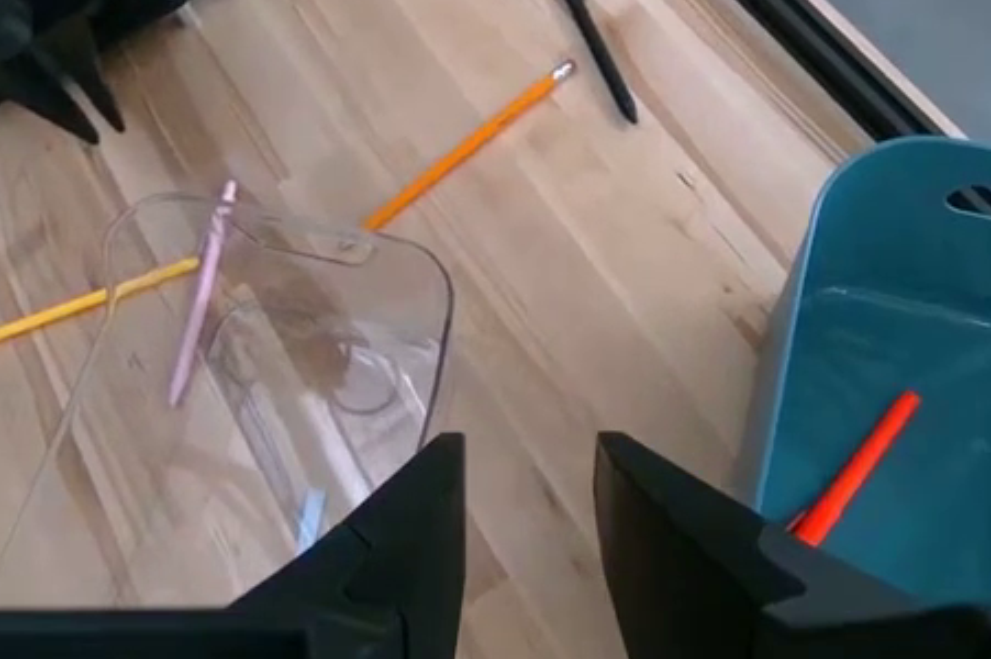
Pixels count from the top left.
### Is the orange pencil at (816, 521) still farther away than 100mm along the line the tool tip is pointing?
yes

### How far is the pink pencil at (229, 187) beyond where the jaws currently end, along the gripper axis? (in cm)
About 37cm along the axis.

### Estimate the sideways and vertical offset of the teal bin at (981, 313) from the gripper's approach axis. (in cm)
The in-plane displacement from the gripper axis to the teal bin at (981, 313) amounts to 26cm to the right and 6cm down.

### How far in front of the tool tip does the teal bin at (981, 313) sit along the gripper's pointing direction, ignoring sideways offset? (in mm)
268mm from the fingertips.

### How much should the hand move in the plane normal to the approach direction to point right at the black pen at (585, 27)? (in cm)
To line the gripper up with the black pen at (585, 27) in its own frame, it should move 6cm to the right and 8cm up.

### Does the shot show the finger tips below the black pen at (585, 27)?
Yes.

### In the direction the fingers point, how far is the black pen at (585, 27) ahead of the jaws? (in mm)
415mm from the fingertips.

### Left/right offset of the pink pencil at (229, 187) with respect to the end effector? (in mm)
Roughly 166mm to the left for the pink pencil at (229, 187).

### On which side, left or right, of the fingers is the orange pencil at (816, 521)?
Confirmed: right.

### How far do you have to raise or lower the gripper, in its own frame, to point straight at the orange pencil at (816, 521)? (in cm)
The gripper's vertical error to the orange pencil at (816, 521), expressed in its own frame, is 16cm down.

